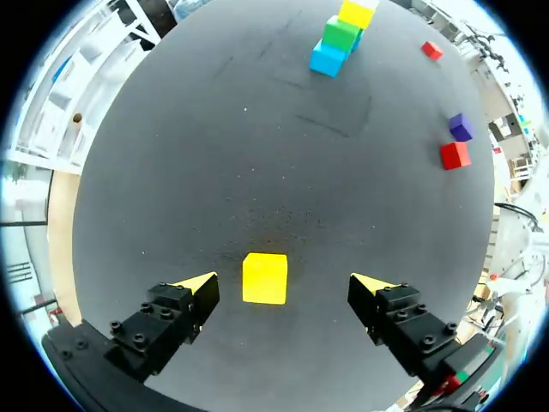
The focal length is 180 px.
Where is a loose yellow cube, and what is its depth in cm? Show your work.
Location: (263, 278)
Endpoints: (242, 277), (287, 279)
Apparent span = sqrt((287 - 242)^2 + (279 - 277)^2) = 45 px
True span: about 3.0 cm
Distance = focal length * true span / apparent span = 180 * 3.0 / 45 = 12.0 cm
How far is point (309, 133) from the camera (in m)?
0.147
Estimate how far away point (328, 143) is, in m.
0.147
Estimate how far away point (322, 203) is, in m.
0.145
